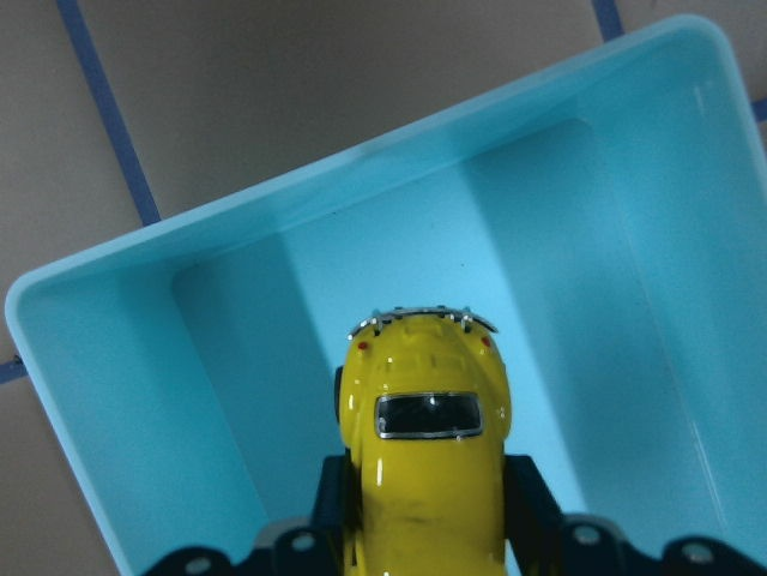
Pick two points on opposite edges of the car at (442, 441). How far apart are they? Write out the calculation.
True size: about 4.3 cm
Endpoints: (343, 441), (503, 441)
Apparent size = 503 - 343 = 160 px
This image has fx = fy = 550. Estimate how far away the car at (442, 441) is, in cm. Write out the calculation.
Depth = focal length * true size / apparent size = 550 * 4.3 / 160 = 14.8 cm
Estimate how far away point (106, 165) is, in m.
0.275
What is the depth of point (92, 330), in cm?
21.4
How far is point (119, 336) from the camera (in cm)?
22.9
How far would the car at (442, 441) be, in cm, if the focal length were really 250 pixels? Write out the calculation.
Depth = focal length * true size / apparent size = 250 * 4.3 / 160 = 6.7 cm
